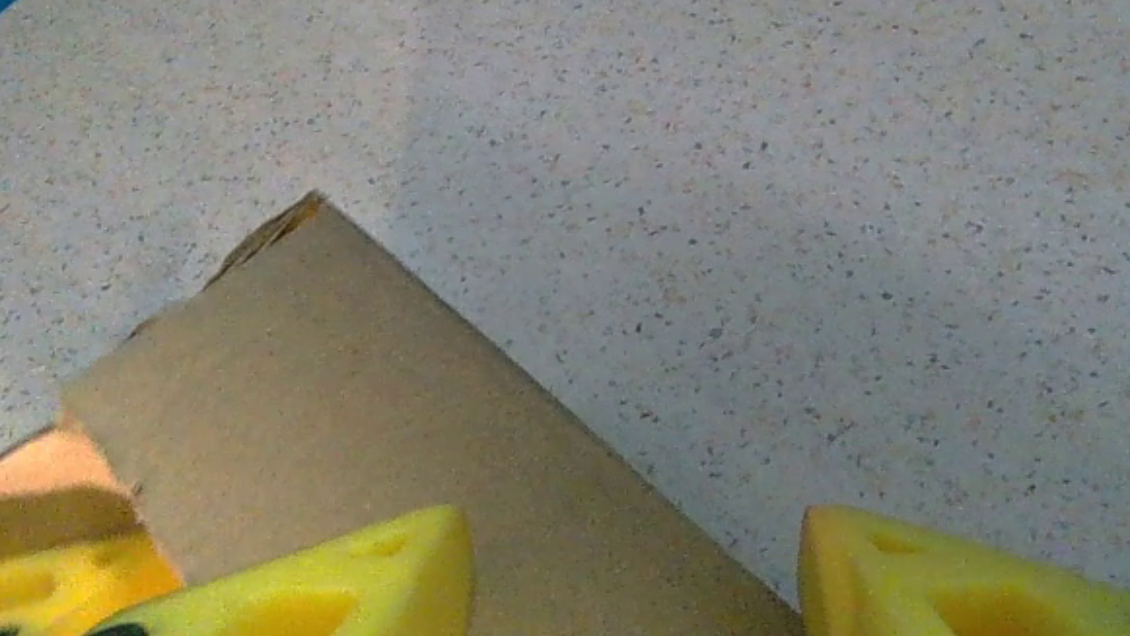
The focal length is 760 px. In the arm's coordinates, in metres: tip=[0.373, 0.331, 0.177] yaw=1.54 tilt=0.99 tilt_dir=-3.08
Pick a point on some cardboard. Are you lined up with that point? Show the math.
Cardboard: at (312, 401)
Spot straight below the gripper: (643, 556)
Error right in the picture ≈ -0.050 m
Error up in the picture ≈ 0.022 m
Picture right, in the arm's axes = (cos(yaw), sin(yaw)) = (cos(1.54), sin(1.54)) = (0.031, 1.000)
Picture up, in the arm's axes = (-sin(yaw), cos(yaw)) = (-1.000, 0.031)
Move = error right × picture right + error up × picture up = -0.050 × (0.031, 1.000) + 0.022 × (-1.000, 0.031) = (-0.024, -0.049) m
Target = tip + move = (0.373, 0.331) + (-0.024, -0.049) = (0.349, 0.282) m
Distance to move = √((-0.024)² + (-0.049)²) = 0.055 m
Lined up (within 0.02 m)? 0.055 ≥ 0.02, so no
